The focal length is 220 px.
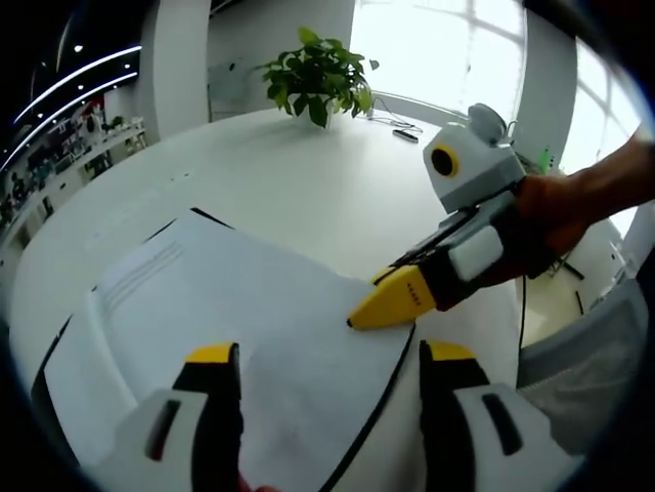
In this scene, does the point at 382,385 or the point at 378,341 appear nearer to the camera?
the point at 382,385

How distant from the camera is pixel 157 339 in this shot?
12.2cm

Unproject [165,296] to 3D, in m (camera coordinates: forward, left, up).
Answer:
(0.154, 0.153, -0.047)

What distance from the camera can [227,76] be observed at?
2071mm

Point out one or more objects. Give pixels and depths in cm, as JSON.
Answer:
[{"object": "page", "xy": [226, 297], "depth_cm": 16.5}]

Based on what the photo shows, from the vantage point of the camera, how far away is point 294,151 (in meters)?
0.461

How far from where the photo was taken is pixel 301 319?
0.156 metres

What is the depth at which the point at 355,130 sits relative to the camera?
0.685 metres

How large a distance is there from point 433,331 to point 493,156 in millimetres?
149

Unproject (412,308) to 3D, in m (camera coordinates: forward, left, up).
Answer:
(0.120, -0.050, -0.037)

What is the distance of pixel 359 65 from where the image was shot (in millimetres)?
517

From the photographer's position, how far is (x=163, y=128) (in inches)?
63.61

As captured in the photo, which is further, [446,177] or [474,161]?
[446,177]

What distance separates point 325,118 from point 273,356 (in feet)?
2.013

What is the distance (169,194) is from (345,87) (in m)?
0.515

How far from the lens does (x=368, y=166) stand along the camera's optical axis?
1.381ft

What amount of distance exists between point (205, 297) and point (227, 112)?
11.098ft

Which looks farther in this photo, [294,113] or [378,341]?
[294,113]
